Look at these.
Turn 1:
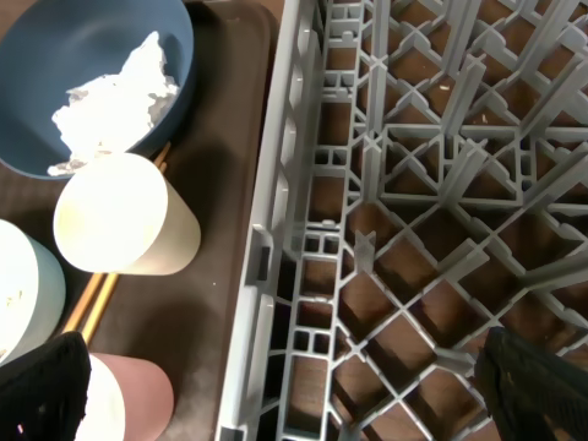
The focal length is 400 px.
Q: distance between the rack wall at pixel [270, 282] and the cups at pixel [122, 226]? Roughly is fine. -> Approx. 96 mm
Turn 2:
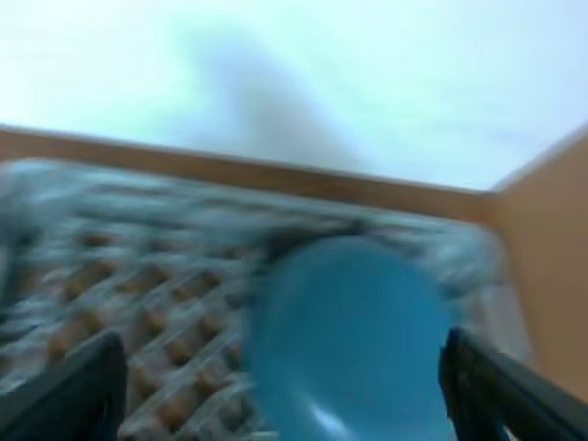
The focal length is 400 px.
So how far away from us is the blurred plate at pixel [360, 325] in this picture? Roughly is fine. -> Approx. 341 mm
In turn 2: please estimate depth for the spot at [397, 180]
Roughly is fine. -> Approx. 537 mm
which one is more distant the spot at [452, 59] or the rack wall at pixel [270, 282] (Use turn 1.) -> The spot at [452, 59]
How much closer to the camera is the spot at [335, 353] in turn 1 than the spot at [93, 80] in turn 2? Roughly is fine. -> 94 mm
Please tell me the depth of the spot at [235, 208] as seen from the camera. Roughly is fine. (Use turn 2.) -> Approx. 370 mm
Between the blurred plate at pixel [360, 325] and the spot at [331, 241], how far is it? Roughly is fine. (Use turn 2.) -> Approx. 80 mm
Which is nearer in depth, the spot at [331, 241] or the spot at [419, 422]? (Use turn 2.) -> The spot at [419, 422]
